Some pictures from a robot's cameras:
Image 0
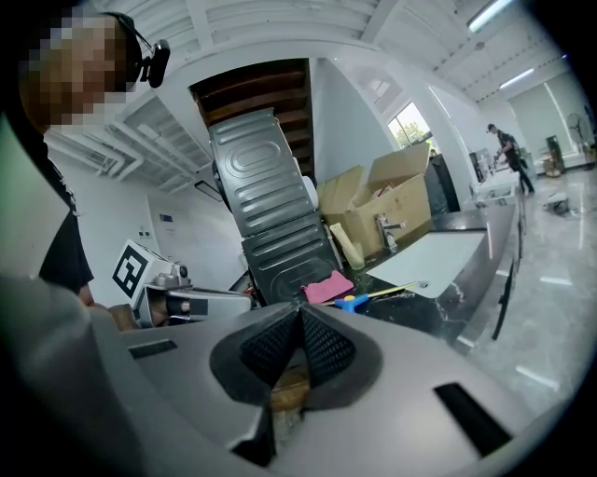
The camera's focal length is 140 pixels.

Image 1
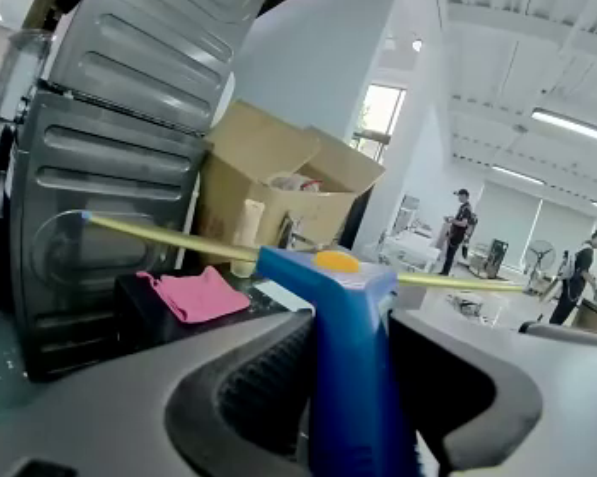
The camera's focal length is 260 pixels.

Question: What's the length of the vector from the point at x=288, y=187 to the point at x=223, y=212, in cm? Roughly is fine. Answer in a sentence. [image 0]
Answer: distance from the point at x=288, y=187 to the point at x=223, y=212 is roughly 440 centimetres

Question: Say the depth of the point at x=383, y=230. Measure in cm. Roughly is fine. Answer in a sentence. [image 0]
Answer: From the lens, the point at x=383, y=230 is about 58 centimetres away.

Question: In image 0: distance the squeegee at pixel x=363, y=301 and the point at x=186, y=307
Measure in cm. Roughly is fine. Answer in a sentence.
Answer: Between the squeegee at pixel x=363, y=301 and the point at x=186, y=307, the distance is 36 centimetres.

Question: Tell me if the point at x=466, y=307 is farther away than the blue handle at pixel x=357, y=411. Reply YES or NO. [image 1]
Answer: YES

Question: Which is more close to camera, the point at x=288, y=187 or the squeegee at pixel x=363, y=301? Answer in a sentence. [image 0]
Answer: The point at x=288, y=187 and the squeegee at pixel x=363, y=301 differ in depth, and the closer of them is the squeegee at pixel x=363, y=301.

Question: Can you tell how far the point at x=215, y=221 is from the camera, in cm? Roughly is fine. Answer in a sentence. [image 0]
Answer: The depth at the point at x=215, y=221 is 360 centimetres.

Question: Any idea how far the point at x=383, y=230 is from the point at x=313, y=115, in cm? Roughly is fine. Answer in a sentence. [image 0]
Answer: The estimated distance from the point at x=313, y=115 to the point at x=383, y=230 is 175 centimetres.

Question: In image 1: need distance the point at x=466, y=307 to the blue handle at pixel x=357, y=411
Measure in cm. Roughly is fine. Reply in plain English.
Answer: Straight-line distance, the point at x=466, y=307 to the blue handle at pixel x=357, y=411: 375 centimetres.

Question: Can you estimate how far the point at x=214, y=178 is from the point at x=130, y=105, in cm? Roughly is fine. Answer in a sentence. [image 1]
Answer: The point at x=130, y=105 and the point at x=214, y=178 are 35 centimetres apart.

